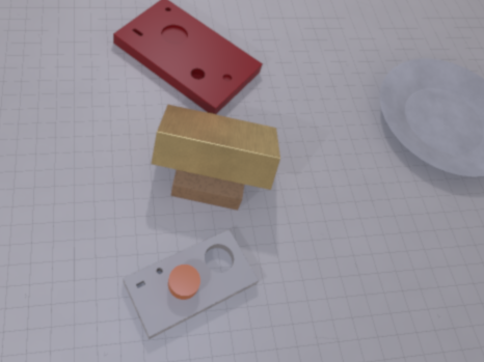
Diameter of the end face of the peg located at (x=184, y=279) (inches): 1.2
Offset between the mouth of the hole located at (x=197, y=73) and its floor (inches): 0.5
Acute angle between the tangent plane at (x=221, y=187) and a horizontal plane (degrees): 0
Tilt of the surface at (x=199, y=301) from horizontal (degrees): 1
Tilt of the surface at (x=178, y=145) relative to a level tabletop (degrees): 58
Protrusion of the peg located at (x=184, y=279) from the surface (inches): 0.5
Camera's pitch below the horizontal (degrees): 60
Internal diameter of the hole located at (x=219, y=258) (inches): 1.2
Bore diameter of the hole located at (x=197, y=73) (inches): 0.7
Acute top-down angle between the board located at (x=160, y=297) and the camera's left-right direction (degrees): 30
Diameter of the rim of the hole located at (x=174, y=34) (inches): 1.4
